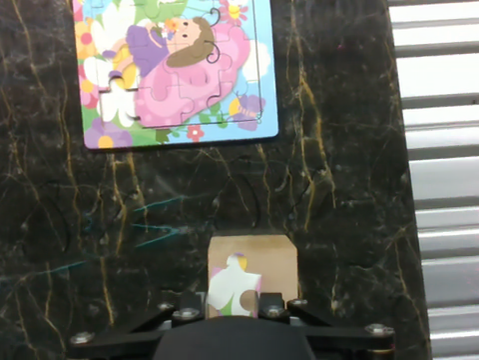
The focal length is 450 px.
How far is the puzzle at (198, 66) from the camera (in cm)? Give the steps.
Actual size: about 14.9 cm
Opposite edges: (78, 75), (273, 62)
Size in the image = sqrt((273 - 78)^2 + (75 - 62)^2) = 195 px
Distance = focal length * actual size / size in the image = 450 * 14.9 / 195 = 34.4 cm
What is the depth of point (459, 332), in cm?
35.2
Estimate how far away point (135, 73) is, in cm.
34.6
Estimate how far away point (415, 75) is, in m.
0.352
